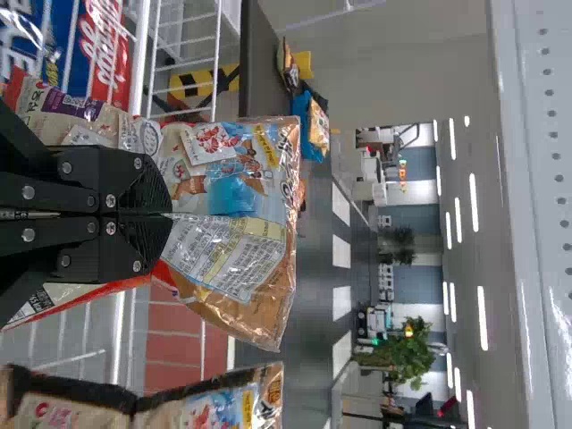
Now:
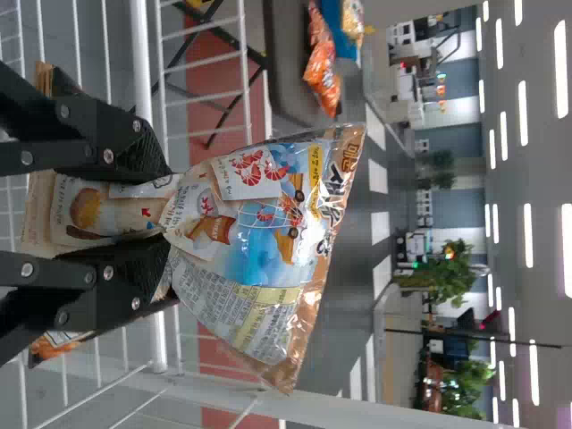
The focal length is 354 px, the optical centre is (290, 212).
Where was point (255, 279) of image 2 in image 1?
moved
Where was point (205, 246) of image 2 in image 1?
moved
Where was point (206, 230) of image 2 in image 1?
moved
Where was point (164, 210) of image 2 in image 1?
out of view
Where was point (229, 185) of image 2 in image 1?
moved
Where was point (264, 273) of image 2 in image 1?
moved
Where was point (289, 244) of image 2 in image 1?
moved
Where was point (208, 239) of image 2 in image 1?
moved
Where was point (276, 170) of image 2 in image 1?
moved
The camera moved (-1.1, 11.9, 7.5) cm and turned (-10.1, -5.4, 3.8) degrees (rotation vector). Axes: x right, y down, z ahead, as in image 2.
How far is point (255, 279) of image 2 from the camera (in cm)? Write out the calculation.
In image 1: it moved, so can't triangulate
Depth by eye ≈ 15.7 cm
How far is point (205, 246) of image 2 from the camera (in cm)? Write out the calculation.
In image 1: it moved, so can't triangulate
Depth by eye ≈ 16.1 cm
